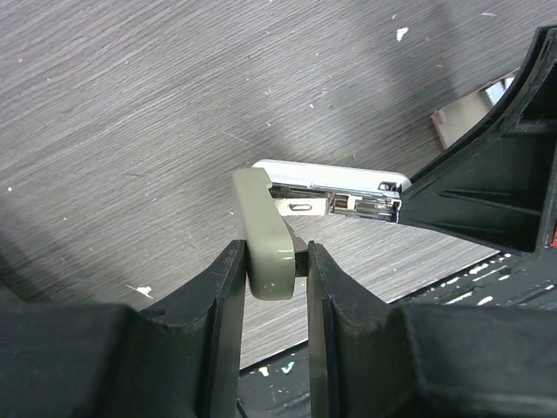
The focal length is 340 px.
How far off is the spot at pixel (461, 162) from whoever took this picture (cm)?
It's 17.4 centimetres away.
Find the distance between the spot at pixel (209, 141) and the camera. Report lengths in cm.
It's 25.7 centimetres away.
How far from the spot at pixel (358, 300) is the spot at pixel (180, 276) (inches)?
Straight line: 8.6 inches.
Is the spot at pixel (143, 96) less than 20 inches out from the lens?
Yep.
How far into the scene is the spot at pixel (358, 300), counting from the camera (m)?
It's roughly 0.083 metres from the lens.
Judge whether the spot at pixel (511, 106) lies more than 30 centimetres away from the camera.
Nope.
